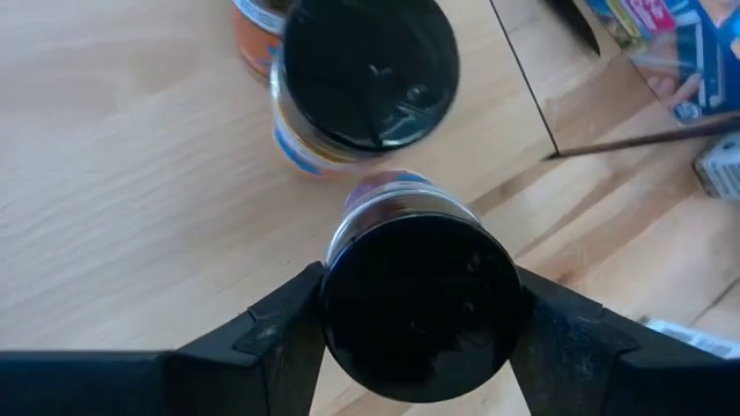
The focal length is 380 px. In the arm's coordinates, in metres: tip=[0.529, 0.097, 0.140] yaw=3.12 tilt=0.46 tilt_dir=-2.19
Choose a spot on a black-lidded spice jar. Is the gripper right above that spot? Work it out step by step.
Black-lidded spice jar: pixel (417, 302)
Where the gripper would land: (407, 276)
Error right in the image ≈ -0.007 m (as if seen from straight overhead; perspective puts the point's pixel right of the landing spot)
Error up in the image ≈ -0.002 m
Image right, in the arm's axes = (cos(yaw), sin(yaw)) = (cos(3.12), sin(3.12)) = (-1.000, 0.022)
Image up, in the arm's axes = (-sin(yaw), cos(yaw)) = (-0.022, -1.000)
Move = error right × image right + error up × image up = -0.007 × (-1.000, 0.022) + (-0.002) × (-0.022, -1.000) = (0.007, 0.002) m
Goal = tip + move = (0.529, 0.097) + (0.007, 0.002) = (0.536, 0.099) m
Distance to move = √(0.007² + 0.002²) = 0.007 m
Lined up (within 0.02 m)? 0.007 < 0.02, so yes
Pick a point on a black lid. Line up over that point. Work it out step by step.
Black lid: pixel (364, 75)
Where the gripper would land: (407, 276)
Error right in the image ≈ -0.018 m
Error up in the image ≈ 0.051 m
Image right, in the arm's axes = (cos(yaw), sin(yaw)) = (cos(3.12), sin(3.12)) = (-1.000, 0.022)
Image up, in the arm's axes = (-sin(yaw), cos(yaw)) = (-0.022, -1.000)
Move = error right × image right + error up × image up = -0.018 × (-1.000, 0.022) + 0.051 × (-0.022, -1.000) = (0.017, -0.051) m
Goal = tip + move = (0.529, 0.097) + (0.017, -0.051) = (0.546, 0.046) m
Distance to move = √(0.017² + (-0.051)²) = 0.054 m
Lined up before the move (within 0.02 m)? 0.054 ≥ 0.02, so no
